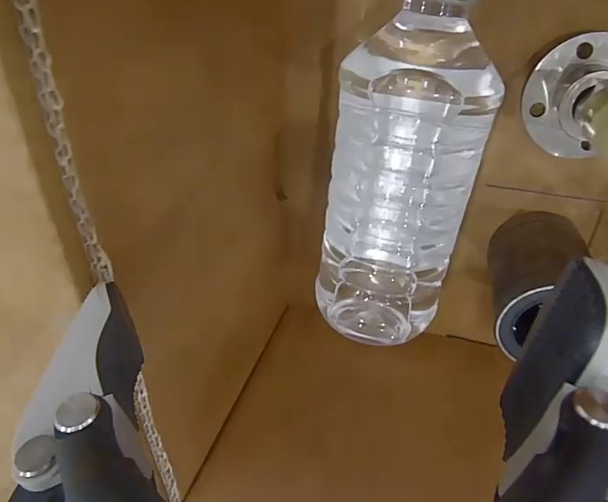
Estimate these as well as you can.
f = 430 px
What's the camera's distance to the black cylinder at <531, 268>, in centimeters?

19.9

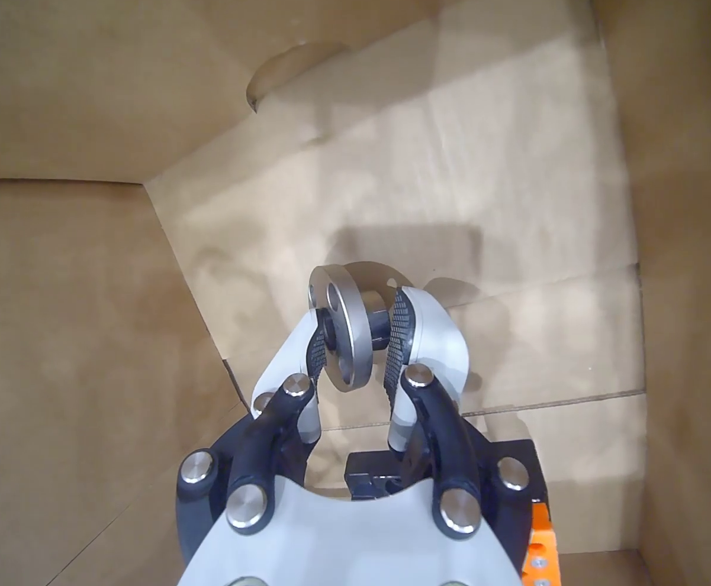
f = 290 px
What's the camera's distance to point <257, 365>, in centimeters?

18.8

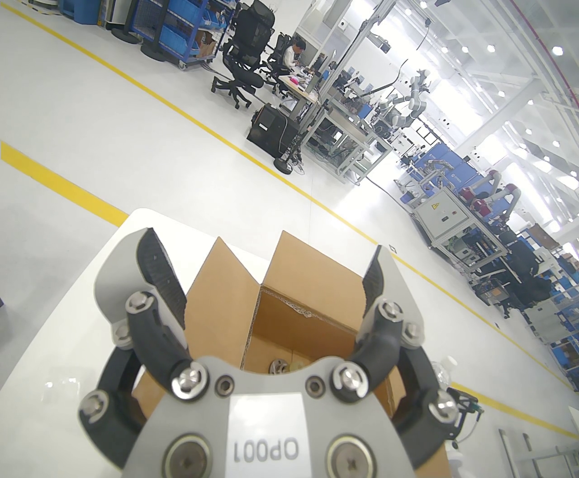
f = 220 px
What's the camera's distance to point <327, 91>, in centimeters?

304.1

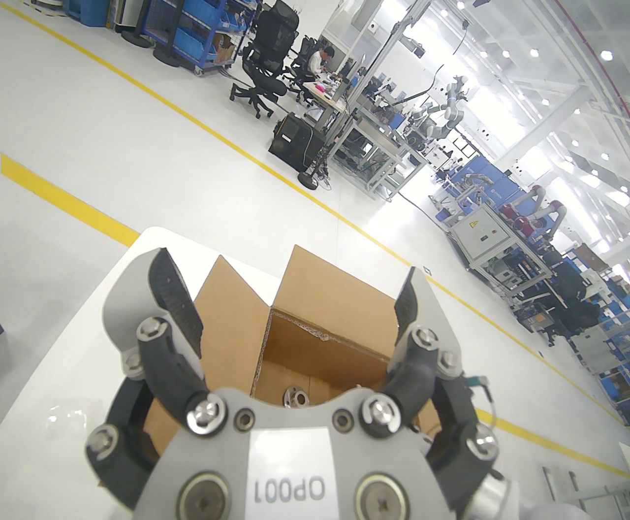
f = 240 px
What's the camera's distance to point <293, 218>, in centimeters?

215.0

